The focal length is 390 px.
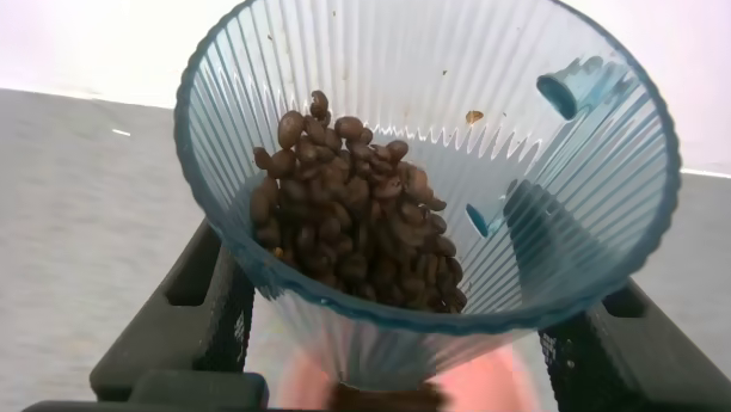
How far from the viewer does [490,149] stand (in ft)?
0.42

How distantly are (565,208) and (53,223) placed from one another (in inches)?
14.50

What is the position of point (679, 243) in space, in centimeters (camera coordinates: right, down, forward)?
(34.6, 4.1, 43.1)

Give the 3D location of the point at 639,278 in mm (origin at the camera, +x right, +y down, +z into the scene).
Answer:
(275, 73, 392)

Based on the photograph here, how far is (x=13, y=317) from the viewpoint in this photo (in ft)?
0.87

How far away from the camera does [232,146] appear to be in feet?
0.32

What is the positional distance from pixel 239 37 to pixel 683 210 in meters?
0.55

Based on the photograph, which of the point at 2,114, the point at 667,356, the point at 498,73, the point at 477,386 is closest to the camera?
the point at 667,356

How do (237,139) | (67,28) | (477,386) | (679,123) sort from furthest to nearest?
1. (679,123)
2. (67,28)
3. (477,386)
4. (237,139)

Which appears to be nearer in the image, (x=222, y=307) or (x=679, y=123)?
(x=222, y=307)

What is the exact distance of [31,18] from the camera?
316 mm

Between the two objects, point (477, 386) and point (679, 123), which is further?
point (679, 123)

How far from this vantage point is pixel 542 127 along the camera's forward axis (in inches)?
4.52

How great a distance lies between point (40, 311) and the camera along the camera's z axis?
0.888 ft

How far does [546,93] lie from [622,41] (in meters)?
0.32

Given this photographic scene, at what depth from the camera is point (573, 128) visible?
107 millimetres

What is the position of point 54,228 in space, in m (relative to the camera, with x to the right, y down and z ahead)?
(-0.252, 0.018, 0.305)

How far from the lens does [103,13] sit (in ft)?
1.03

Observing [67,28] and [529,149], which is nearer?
[529,149]

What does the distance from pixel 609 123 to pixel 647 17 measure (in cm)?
32.3

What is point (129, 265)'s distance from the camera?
30.1 centimetres

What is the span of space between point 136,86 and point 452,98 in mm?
365

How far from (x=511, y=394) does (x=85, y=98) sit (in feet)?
1.51
